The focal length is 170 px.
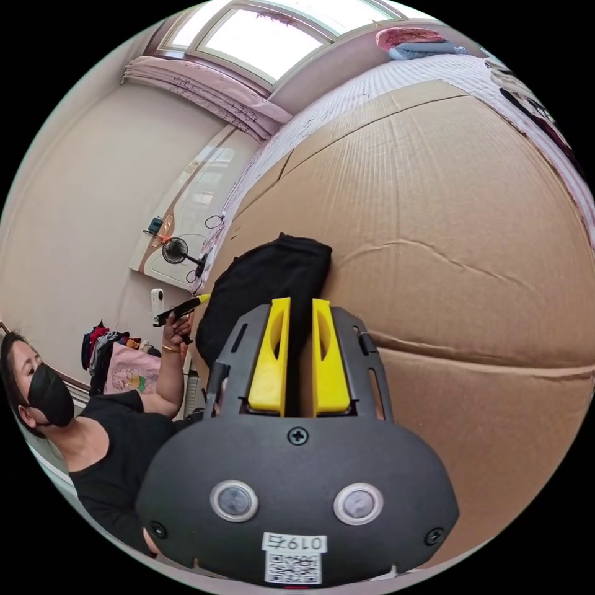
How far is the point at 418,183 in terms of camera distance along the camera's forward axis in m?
0.195

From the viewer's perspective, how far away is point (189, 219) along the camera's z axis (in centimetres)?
161.6

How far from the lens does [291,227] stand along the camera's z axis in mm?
430

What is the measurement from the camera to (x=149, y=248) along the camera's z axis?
1.400 metres

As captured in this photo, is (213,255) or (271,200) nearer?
(271,200)

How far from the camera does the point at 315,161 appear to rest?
1.625 feet

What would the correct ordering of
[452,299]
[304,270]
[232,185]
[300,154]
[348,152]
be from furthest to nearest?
[232,185] > [300,154] > [348,152] > [304,270] > [452,299]

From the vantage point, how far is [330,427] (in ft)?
0.152

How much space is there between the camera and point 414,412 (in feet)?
0.422

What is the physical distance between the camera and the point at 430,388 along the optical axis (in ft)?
0.416

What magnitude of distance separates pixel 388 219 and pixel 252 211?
0.798m

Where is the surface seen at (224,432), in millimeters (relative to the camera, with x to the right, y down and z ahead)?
(-24, 42, 43)

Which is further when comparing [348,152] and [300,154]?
[300,154]

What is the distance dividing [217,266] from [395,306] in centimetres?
103.9

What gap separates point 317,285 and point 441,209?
0.690ft

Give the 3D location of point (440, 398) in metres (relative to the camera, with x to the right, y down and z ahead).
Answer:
(0.132, 0.090, 0.115)

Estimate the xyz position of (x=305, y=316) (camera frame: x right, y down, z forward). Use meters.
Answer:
(0.007, 0.021, 0.262)

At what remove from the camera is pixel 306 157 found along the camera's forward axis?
569 mm

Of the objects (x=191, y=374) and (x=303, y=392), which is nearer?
(x=303, y=392)

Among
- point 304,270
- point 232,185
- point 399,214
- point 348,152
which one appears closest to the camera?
point 399,214

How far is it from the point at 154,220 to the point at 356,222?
85.63 inches

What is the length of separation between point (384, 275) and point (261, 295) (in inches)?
10.38
